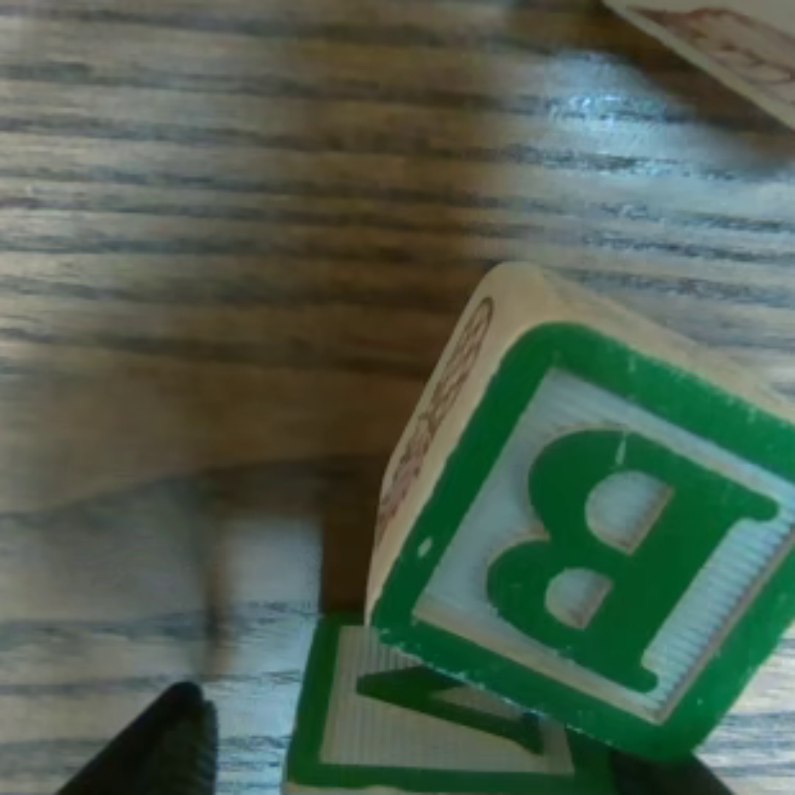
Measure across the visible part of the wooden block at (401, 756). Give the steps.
True span ≈ 2.9 cm
Opposite edges: (288, 756), (606, 756)
Span in the image = 606 - 288 = 318 px
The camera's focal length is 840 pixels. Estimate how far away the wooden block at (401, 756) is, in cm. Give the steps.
Distance = focal length · true span / span in the image = 840 · 2.9 / 318 = 7.7 cm
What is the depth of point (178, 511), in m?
0.098
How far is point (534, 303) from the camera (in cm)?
6.4
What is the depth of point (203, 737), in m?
0.092
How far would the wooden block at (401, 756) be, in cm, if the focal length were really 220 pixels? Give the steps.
Distance = focal length · true span / span in the image = 220 · 2.9 / 318 = 2.0 cm
